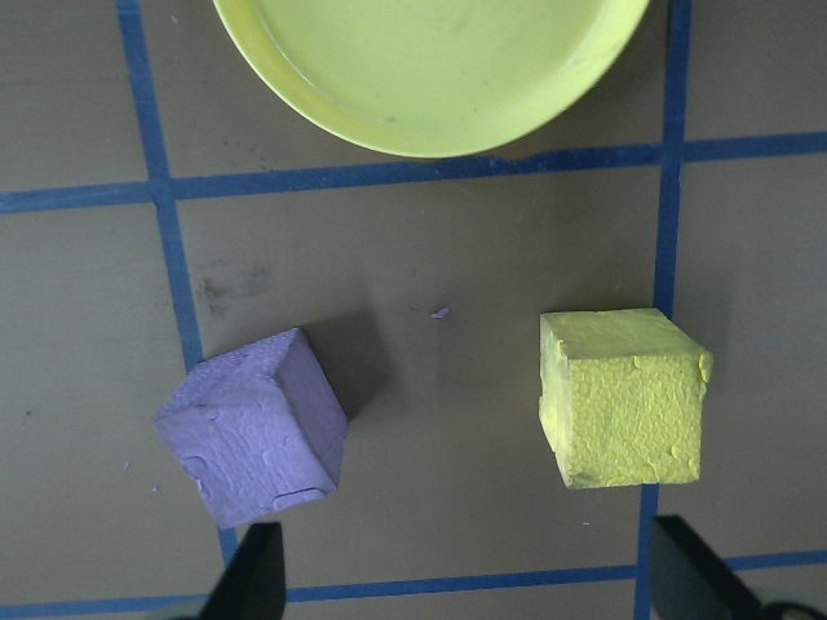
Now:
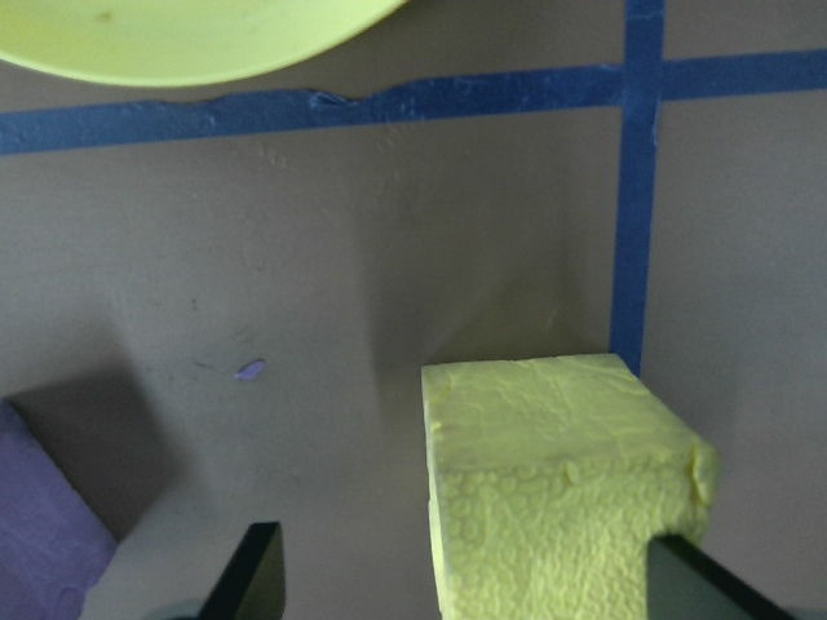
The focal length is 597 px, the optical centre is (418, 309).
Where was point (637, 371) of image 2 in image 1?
[670, 318]
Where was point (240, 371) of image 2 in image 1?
[435, 314]
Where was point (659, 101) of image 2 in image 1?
[682, 162]
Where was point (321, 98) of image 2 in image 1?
[496, 161]
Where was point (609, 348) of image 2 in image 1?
[652, 304]
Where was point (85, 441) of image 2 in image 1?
[340, 354]
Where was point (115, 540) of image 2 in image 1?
[348, 419]
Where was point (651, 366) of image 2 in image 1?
[677, 317]
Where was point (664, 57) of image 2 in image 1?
[685, 139]
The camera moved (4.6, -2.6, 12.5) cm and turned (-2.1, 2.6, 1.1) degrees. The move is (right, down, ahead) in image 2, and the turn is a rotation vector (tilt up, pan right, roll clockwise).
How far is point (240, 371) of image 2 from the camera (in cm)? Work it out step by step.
Match in image 1: (435, 314)
Lens distortion: small
Corrected for the turn = (435, 314) rotated by (2.1, -2.6, -1.1) degrees = (408, 292)
Disparity in x = 408 − 240 = 168 px
Pixels from centre = 408 − 418 = -10 px
Depth = (focal length × move right − pixels from centre × move ahead) ÷ disparity = (597 × 4.6 − (-10) × 12.5) ÷ 168 = (2746.2 − (-125)) ÷ 168 = 2871.2 ÷ 168 = 17.1 cm
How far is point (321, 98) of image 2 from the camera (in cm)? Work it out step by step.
Match in image 1: (496, 161)
Lens distortion: small
Corrected for the turn = (496, 161) rotated by (2.1, -2.6, -1.1) degrees = (466, 137)
Disparity in x = 466 − 321 = 145 px
Pixels from centre = 466 − 418 = 48 px
Depth = (focal length × move right − pixels from centre × move ahead) ÷ disparity = (597 × 4.6 − 48 × 12.5) ÷ 145 = (2746.2 − 600) ÷ 145 = 2146.2 ÷ 145 = 14.8 cm
